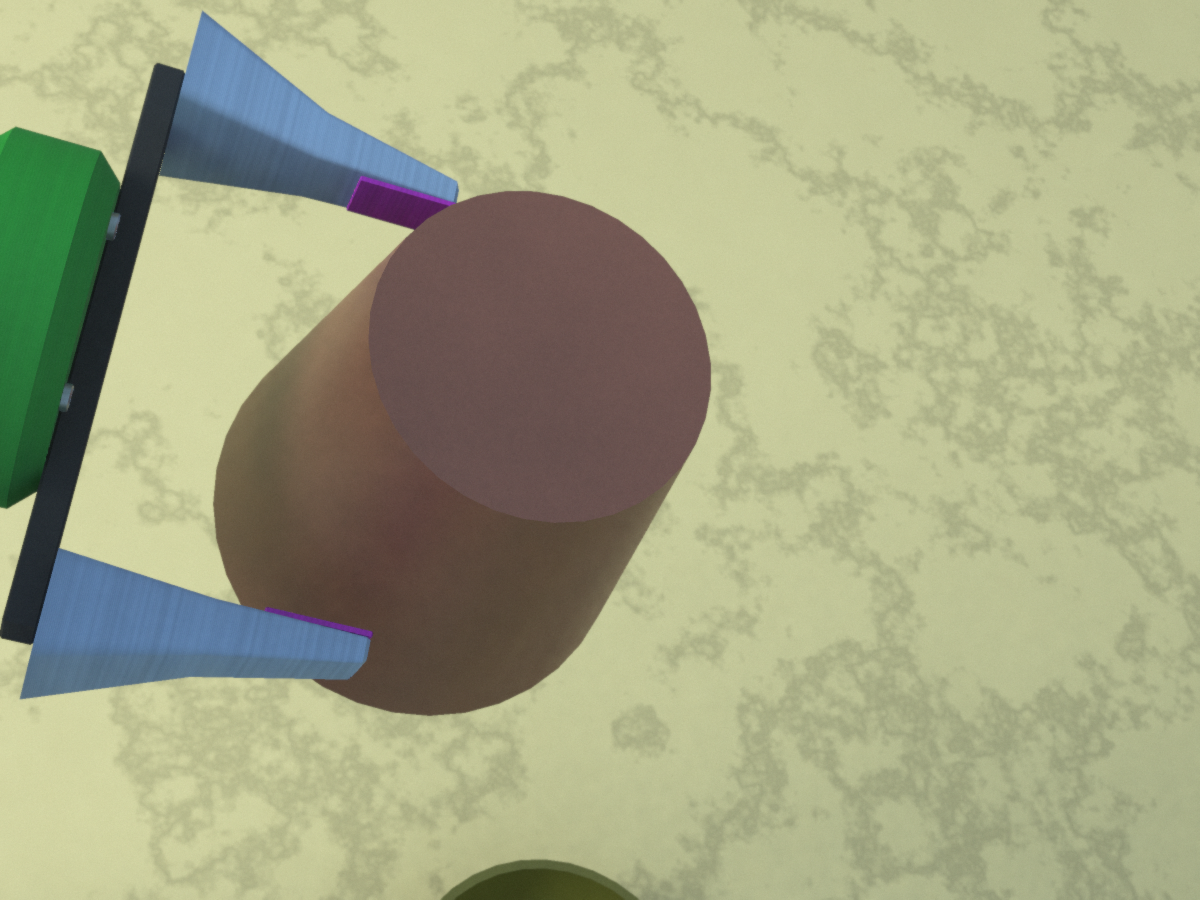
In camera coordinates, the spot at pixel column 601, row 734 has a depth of 698 mm.
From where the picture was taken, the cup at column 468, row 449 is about 327 mm away.
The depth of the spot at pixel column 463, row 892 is 617 mm.
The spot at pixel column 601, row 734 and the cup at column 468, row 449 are 385 mm apart.
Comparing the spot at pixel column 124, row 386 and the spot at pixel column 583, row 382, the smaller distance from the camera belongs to the spot at pixel column 583, row 382.
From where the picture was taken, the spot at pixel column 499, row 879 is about 626 mm away.
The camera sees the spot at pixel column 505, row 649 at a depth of 376 mm.
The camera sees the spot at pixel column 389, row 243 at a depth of 779 mm.
